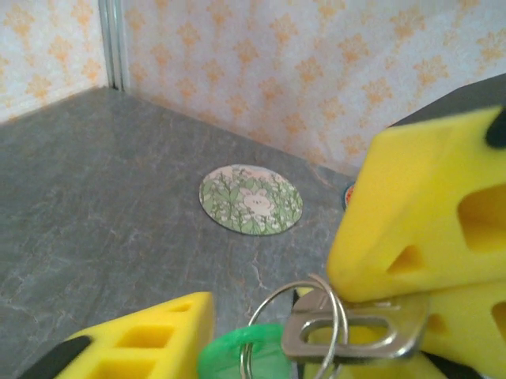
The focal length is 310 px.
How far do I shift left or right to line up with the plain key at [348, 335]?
My estimate is 2.0 cm to the right.
